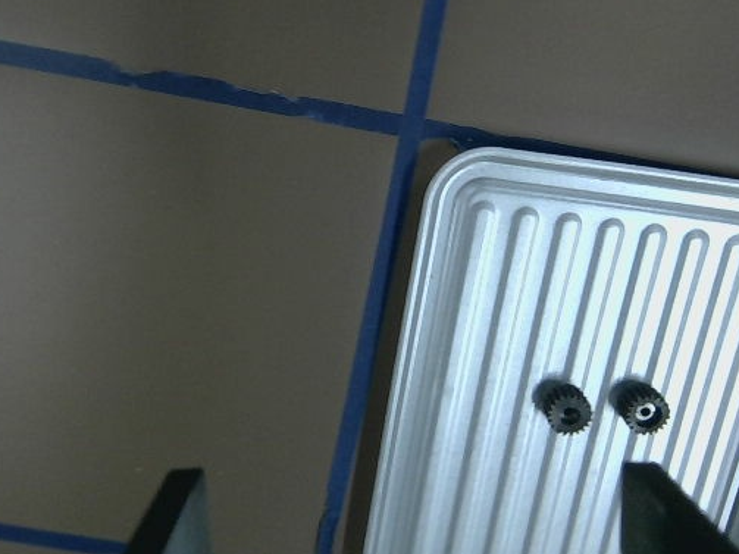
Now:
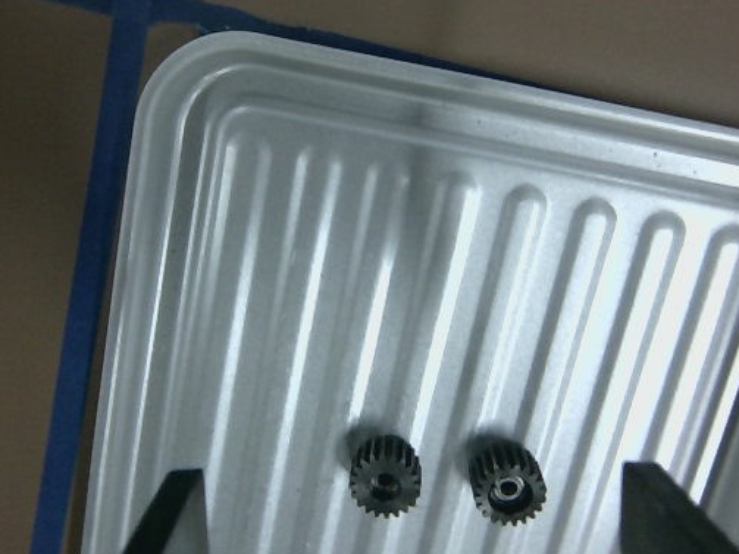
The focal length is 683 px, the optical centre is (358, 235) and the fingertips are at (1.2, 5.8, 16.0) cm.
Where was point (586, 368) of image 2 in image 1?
[691, 334]
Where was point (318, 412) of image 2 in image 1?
[521, 372]
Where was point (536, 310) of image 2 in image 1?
[659, 300]
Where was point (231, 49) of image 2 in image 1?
[480, 156]
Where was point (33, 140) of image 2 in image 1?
[345, 215]
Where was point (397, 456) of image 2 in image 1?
[575, 397]
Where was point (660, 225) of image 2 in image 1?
[735, 243]
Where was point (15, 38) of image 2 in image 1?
[337, 154]
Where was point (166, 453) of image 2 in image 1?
[424, 404]
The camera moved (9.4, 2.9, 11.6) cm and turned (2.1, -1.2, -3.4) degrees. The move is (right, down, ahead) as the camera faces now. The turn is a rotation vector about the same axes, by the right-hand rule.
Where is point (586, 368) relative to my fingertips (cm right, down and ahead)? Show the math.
Match in image 1: (691, 334)
Lens distortion: small
Without the rotation = (691, 334) rotated by (-2.1, 1.2, 3.4) degrees = (704, 381)
Parallax in x = 704 - 586 = 118 px
Pixels from centre = 704 - 358 = 346 px
Depth = (focal length * move right - pixels from centre * move ahead) / parallax = (683 * 9.4 - 346 * 11.6) / 118 = (6420.2 - 4013.6) / 118 = 2406.6 / 118 = 20.4 cm
Right of the camera = (x - centre x) * depth / focal length = (586 - 358) * 20.4 / 683 = 6.8 cm
Down from the camera = (y - centre y) * depth / focal length = (368 - 235) * 20.4 / 683 = 4.0 cm
From the fingertips = (right, down, depth) - fingertips = (6.8, 4.0, 20.4) - (1.2, 5.8, 16.0) = (5.6, -1.8, 4.4) cm
If I closed now, would that point be between the fingertips? no
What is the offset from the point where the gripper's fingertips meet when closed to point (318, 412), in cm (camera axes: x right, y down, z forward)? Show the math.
Match in image 1: (521, 372)
Lens distortion: small
Without the rotation = (521, 372) rotated by (-2.1, 1.2, 3.4) degrees = (528, 409)
Parallax in x = 528 - 318 = 210 px
Pixels from centre = 528 - 358 = 170 px
Depth = (focal length * move right - pixels from centre * move ahead) / parallax = (683 * 9.4 - 170 * 11.6) / 210 = (6420.2 - 1972) / 210 = 4448.2 / 210 = 21.2 cm
Right of the camera = (x - centre x) * depth / focal length = (318 - 358) * 21.2 / 683 = -1.2 cm
Down from the camera = (y - centre y) * depth / focal length = (412 - 235) * 21.2 / 683 = 5.5 cm
From the fingertips = (right, down, depth) - fingertips = (-1.2, 5.5, 21.2) - (1.2, 5.8, 16.0) = (-2.4, -0.3, 5.2) cm
If I closed now, would that point be between the fingertips? no
